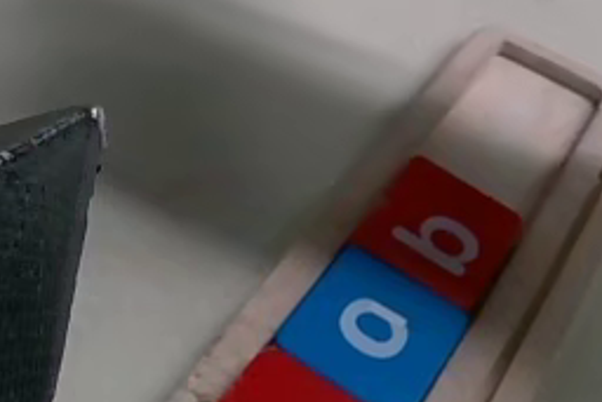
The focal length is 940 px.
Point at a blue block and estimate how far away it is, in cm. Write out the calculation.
Pixel: (368, 327)
Edge pixels: (310, 289), (439, 375)
Apparent size = √((439 − 310)² + (375 − 289)²) = 155 px
Actual size ≈ 3.4 cm
Depth = focal length × actual size / apparent size = 940 × 3.4 / 155 = 20.6 cm
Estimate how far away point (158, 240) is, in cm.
22.2
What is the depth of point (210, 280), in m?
0.217
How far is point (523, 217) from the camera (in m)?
0.243
